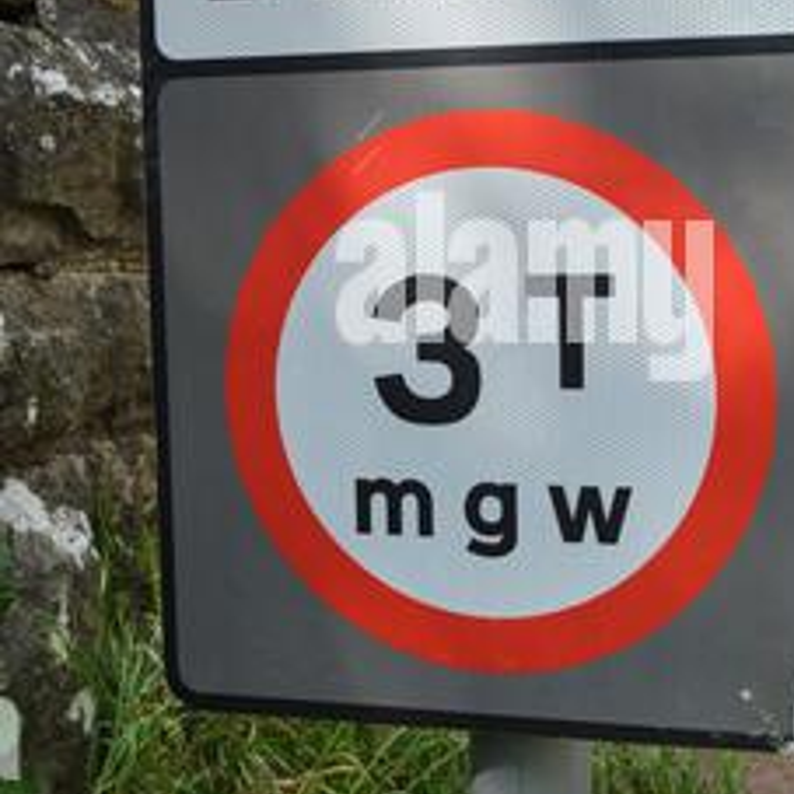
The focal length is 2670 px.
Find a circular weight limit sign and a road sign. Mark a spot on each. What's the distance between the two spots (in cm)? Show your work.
Circular weight limit sign: at (501, 393), depth ≈ 215.0 cm
Road sign: at (512, 180), depth ≈ 213.8 cm
Offset across the image ≈ 17.2 cm
Depth offset = 215.0 - 213.8 = 1.2 cm
Distance = √(offset across the image² + depth offset²) = √(17.2² + 1.2²) = 17.2 cm
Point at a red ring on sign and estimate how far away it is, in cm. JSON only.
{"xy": [725, 344], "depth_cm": 209.4}
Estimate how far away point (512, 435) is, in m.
2.156
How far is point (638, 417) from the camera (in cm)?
212.6
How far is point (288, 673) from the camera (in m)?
2.223
